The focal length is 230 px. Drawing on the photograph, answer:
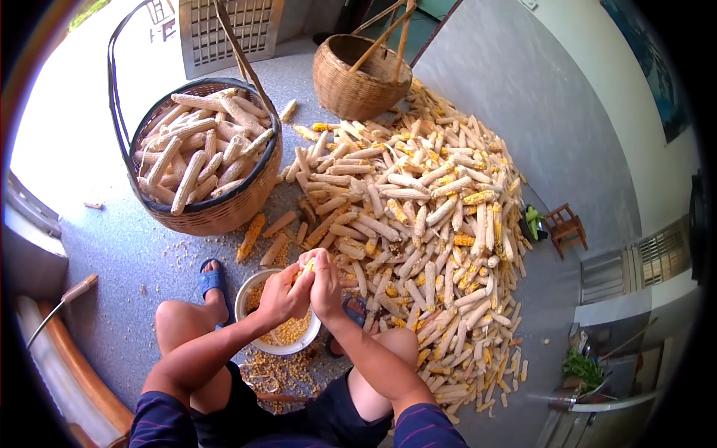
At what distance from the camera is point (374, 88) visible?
0.896 m

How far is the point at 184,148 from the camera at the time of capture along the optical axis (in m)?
0.460

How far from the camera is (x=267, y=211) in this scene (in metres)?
0.921

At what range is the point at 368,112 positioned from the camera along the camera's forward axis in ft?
3.527

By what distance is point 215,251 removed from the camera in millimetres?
783

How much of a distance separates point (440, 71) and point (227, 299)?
6.856ft

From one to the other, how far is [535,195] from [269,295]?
2.712m

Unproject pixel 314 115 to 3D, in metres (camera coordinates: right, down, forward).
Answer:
(-0.236, -0.627, 1.178)

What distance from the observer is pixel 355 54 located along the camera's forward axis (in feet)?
3.703

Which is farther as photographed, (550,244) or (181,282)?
(550,244)

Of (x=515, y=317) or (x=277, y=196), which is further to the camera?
(x=515, y=317)

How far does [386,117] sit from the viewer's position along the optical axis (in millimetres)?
1363

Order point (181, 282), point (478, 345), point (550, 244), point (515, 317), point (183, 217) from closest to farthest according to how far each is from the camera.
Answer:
point (183, 217)
point (181, 282)
point (478, 345)
point (515, 317)
point (550, 244)

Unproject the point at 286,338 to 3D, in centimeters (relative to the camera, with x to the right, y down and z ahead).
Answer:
(-22.5, 35.8, 65.0)

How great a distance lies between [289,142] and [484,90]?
1.631 meters

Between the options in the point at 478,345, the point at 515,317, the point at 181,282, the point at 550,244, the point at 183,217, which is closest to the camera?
the point at 183,217

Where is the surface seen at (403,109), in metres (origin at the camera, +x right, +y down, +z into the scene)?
(0.363, -0.899, 1.580)

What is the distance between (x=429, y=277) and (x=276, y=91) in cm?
125.6

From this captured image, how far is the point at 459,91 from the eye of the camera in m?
1.587

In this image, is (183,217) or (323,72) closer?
(183,217)

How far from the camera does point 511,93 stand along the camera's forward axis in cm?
136.5

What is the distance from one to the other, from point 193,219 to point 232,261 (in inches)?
14.81

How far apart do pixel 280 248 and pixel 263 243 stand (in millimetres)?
74
